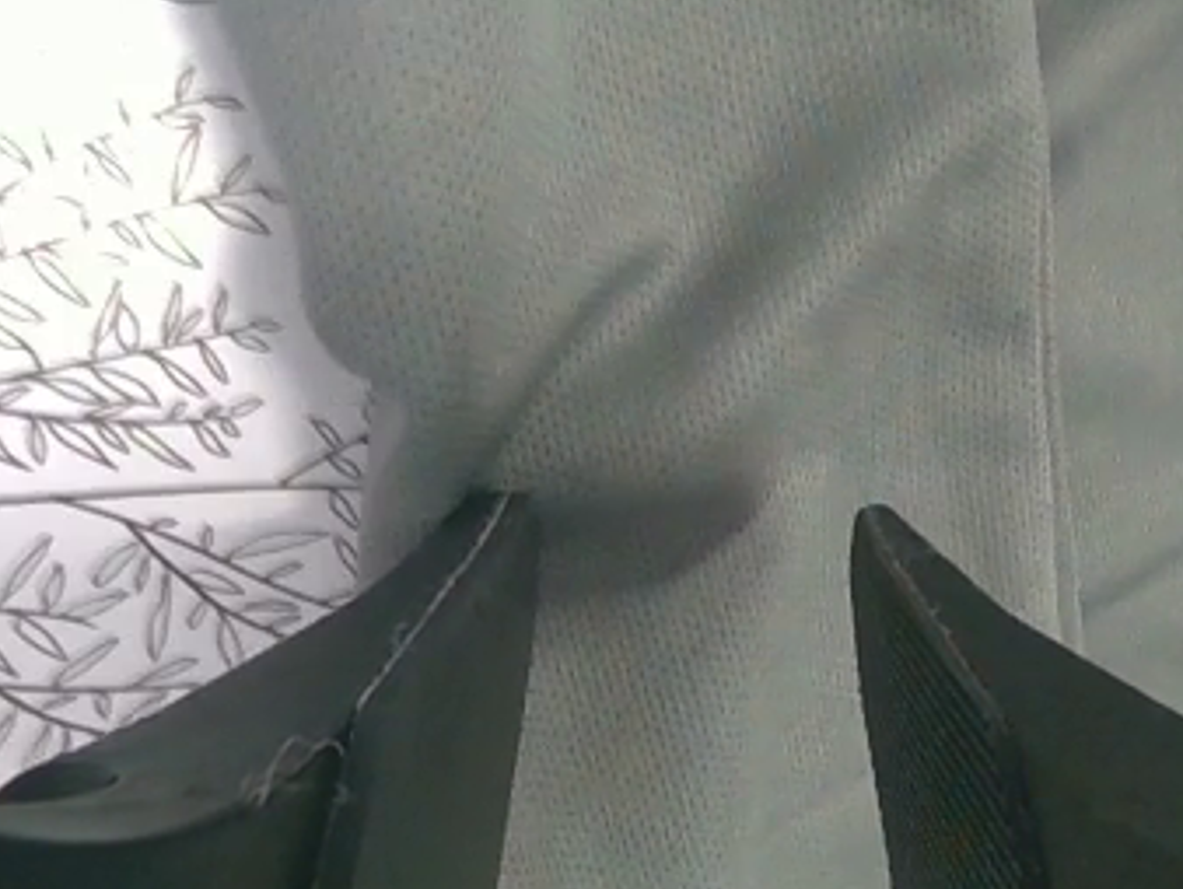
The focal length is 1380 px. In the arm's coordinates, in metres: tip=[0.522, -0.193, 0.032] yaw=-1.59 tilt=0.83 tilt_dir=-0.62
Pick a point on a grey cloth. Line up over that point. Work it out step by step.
Grey cloth: at (817, 61)
Going straight down, the gripper lands at: (659, 516)
Error right in the image ≈ 0.019 m
Error up in the image ≈ 0.049 m
Image right, in the arm's axes = (cos(yaw), sin(yaw)) = (cos(-1.59), sin(-1.59)) = (-0.019, -1.000)
Image up, in the arm's axes = (-sin(yaw), cos(yaw)) = (1.000, -0.019)
Move = error right × image right + error up × image up = 0.019 × (-0.019, -1.000) + 0.049 × (1.000, -0.019) = (0.049, -0.020) m
Goal = tip + move = (0.522, -0.193) + (0.049, -0.020) = (0.571, -0.213) m
Distance to move = √(0.049² + (-0.020)²) = 0.053 m
Already lined up (within 0.02 m)? 0.053 ≥ 0.02, so no
